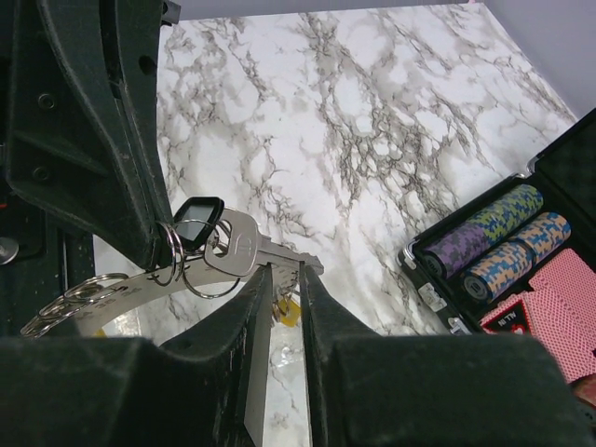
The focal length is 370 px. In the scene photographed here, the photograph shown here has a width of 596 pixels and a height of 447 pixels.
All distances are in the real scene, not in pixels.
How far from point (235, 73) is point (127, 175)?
438 mm

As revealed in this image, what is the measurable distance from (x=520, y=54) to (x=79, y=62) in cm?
72.6

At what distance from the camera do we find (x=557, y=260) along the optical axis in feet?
1.36

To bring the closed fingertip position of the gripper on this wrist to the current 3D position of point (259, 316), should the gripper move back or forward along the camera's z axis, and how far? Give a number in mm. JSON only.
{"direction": "back", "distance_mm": 48}

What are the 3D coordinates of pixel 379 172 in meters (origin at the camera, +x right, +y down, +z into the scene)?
(0.101, -0.068, 0.469)

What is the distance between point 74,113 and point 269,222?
280mm

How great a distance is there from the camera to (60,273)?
361 millimetres

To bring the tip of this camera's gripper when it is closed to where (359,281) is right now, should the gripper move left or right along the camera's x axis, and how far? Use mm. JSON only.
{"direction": "right", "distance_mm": 71}

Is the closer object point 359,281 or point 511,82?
point 359,281

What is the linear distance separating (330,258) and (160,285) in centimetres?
28.8

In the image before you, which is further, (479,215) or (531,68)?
(531,68)

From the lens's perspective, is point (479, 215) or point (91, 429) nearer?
point (91, 429)

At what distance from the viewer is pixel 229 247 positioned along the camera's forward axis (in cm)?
13.9

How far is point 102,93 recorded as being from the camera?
0.13 m

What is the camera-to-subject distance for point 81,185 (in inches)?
5.68

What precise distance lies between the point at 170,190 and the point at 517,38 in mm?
657

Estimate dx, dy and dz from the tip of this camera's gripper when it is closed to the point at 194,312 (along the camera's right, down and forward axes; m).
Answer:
(-0.098, 0.066, 0.210)

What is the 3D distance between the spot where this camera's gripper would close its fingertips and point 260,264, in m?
0.02

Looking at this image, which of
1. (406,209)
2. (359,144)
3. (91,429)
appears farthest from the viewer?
(359,144)

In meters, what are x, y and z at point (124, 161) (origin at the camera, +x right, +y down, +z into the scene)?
(-0.062, -0.022, 0.127)

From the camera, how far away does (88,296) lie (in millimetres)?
128

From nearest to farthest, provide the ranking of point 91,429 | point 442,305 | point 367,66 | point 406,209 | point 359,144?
point 91,429 → point 442,305 → point 406,209 → point 359,144 → point 367,66

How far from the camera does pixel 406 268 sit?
392mm

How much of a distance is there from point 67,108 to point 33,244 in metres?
0.28

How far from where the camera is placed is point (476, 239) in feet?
1.27

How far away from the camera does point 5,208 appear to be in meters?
0.37

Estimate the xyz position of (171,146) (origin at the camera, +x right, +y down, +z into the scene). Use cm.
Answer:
(-15.7, -9.6, 44.4)
